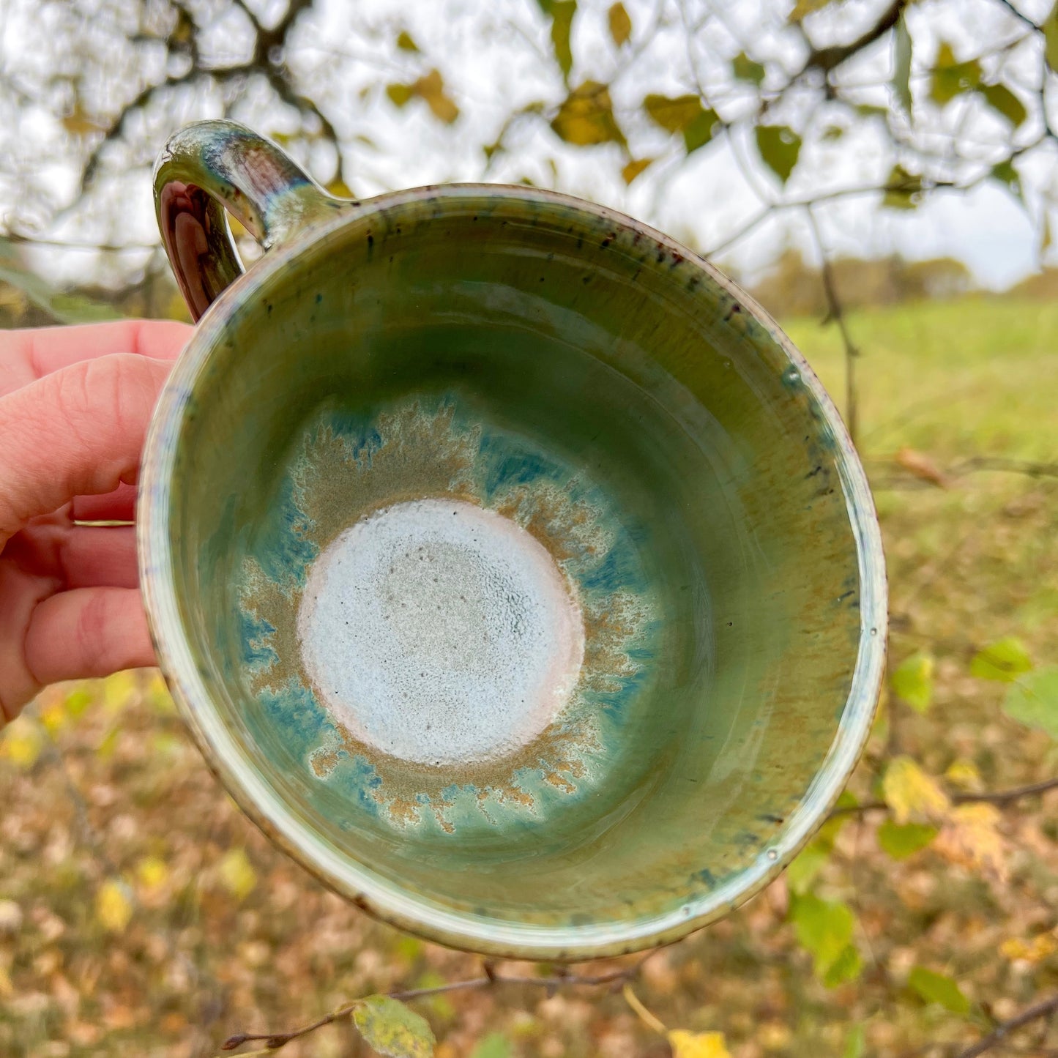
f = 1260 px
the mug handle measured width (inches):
0.8
